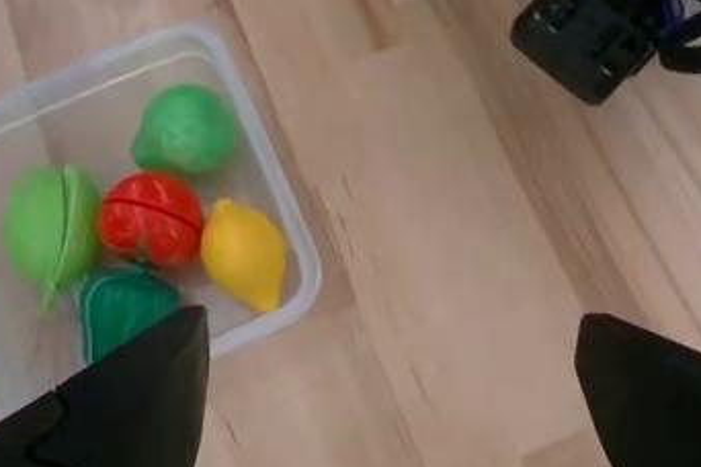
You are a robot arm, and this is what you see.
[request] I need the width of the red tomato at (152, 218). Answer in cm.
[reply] About 4.9 centimetres, judging by the image.
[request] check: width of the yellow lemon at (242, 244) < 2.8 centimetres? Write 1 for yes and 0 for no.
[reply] 0
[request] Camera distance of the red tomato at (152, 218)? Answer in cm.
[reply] It's about 33.0 centimetres away.
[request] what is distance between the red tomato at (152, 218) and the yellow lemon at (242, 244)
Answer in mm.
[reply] It comes to 46 millimetres.
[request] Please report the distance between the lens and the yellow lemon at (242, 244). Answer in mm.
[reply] Maybe 337 millimetres.
